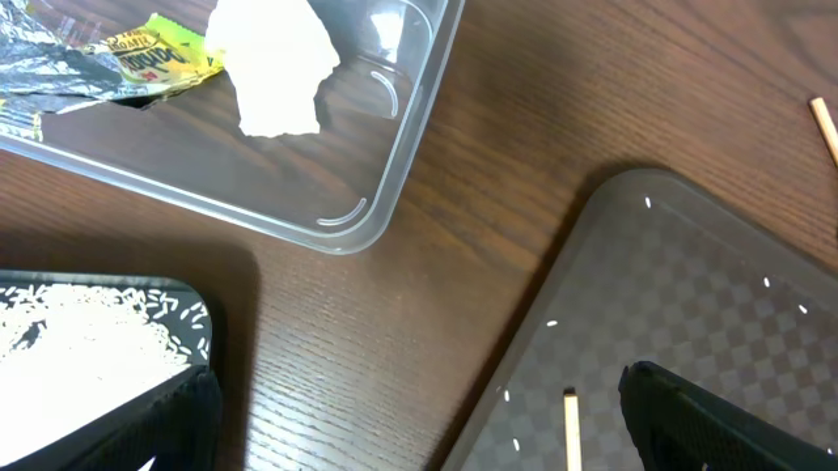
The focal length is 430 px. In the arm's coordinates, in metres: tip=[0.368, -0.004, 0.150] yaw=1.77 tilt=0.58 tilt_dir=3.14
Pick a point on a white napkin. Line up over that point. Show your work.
White napkin: at (269, 34)
Where the gripper would land: (386, 322)
Gap right in the image ~ -0.065 m
Gap up in the image ~ 0.151 m
Image right, in the arm's axes = (cos(yaw), sin(yaw)) = (cos(1.77), sin(1.77)) = (-0.198, 0.980)
Image up, in the arm's axes = (-sin(yaw), cos(yaw)) = (-0.980, -0.198)
Move = gap right * image right + gap up * image up = -0.065 * (-0.198, 0.980) + 0.151 * (-0.980, -0.198) = (-0.135, -0.094) m
Target = tip + move = (0.368, -0.004) + (-0.135, -0.094) = (0.233, -0.098) m
Length of the move = sqrt((-0.135)**2 + (-0.094)**2) = 0.165 m
Lined up before moving (within 0.02 m)? 0.165 >= 0.02, so no
